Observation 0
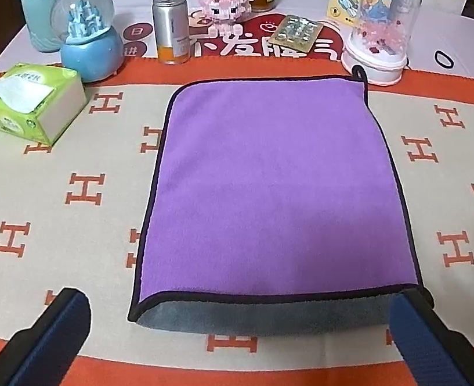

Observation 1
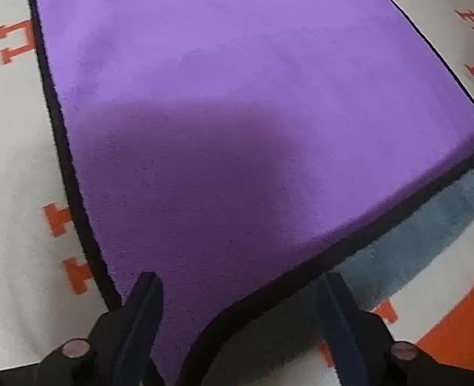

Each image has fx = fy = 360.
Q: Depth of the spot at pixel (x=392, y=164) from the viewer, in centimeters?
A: roughly 19.4 cm
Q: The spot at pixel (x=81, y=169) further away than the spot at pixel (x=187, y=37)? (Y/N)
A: N
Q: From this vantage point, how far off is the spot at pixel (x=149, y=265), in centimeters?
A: roughly 14.6 cm
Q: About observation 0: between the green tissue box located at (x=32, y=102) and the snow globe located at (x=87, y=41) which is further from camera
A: the snow globe
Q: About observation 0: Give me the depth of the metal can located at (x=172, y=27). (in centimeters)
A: roughly 47.8 cm
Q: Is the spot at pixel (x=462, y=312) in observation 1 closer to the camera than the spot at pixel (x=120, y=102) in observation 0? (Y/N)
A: Y
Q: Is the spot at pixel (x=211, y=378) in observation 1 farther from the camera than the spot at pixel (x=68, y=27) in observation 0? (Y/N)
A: N
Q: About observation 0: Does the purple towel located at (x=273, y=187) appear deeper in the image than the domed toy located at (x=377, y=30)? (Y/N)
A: N
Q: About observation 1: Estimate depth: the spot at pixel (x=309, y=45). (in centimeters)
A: roughly 22.0 cm
